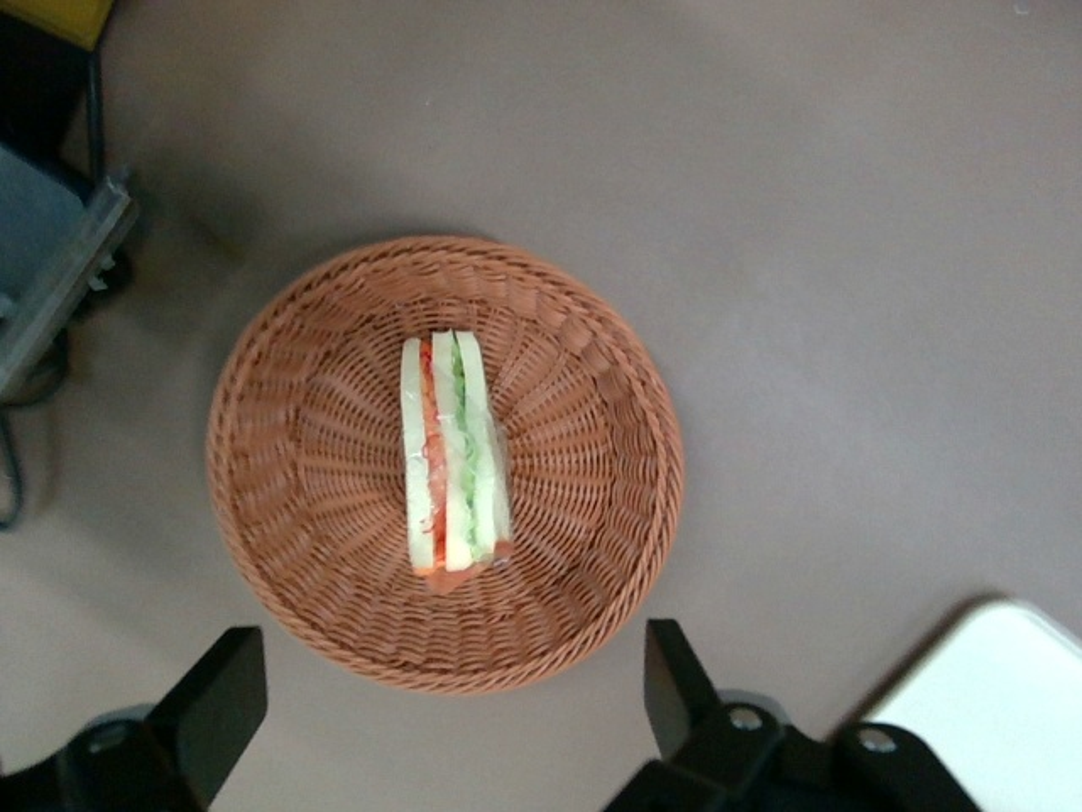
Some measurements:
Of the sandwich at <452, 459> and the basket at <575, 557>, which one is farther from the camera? basket
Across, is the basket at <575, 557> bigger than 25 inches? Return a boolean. False
